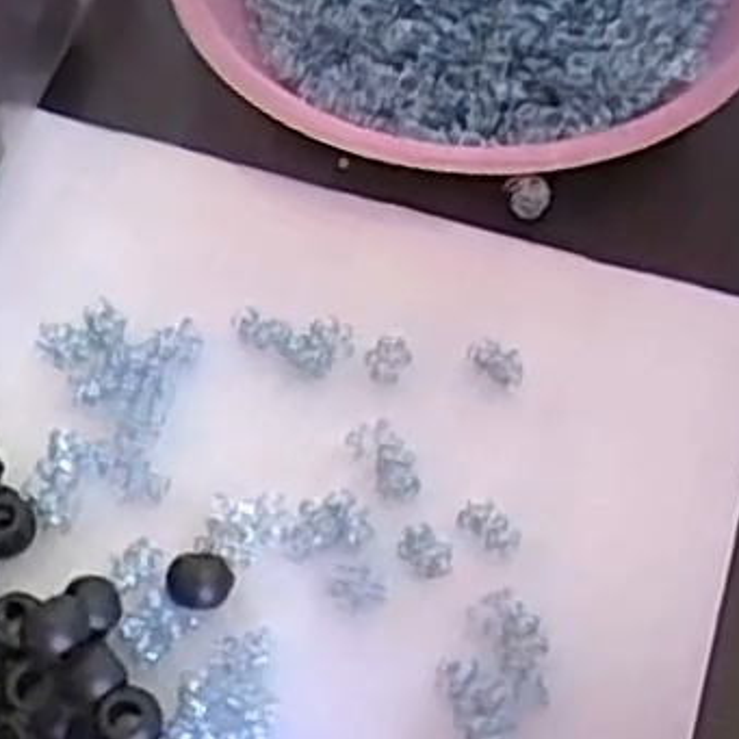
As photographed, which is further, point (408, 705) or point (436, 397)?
point (436, 397)

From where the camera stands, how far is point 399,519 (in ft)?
1.080

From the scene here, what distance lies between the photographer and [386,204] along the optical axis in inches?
15.08

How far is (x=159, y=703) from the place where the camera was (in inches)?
11.94

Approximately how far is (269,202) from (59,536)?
121 millimetres

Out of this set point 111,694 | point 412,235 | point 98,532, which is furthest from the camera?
point 412,235

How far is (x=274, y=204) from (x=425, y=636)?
0.142 m

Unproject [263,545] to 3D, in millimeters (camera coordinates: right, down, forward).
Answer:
(-26, 43, 324)

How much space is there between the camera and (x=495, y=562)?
324 mm

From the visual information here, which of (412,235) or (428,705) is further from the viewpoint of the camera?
(412,235)

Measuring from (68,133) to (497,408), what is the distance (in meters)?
0.159

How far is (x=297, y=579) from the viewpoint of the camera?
0.321 m

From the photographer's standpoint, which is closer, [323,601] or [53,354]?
[323,601]

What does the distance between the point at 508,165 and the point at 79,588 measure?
0.160 meters

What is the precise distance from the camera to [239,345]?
0.358m

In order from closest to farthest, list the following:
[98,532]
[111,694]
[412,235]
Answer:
1. [111,694]
2. [98,532]
3. [412,235]

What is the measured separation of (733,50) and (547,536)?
16.9 cm

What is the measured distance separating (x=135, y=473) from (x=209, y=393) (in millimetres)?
30

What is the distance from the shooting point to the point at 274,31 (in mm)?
414

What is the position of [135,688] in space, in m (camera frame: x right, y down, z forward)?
(-0.054, 0.073, 0.303)

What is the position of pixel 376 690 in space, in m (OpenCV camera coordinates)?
(0.001, 0.075, 0.308)

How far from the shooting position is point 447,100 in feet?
1.288

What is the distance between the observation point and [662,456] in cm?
33.9
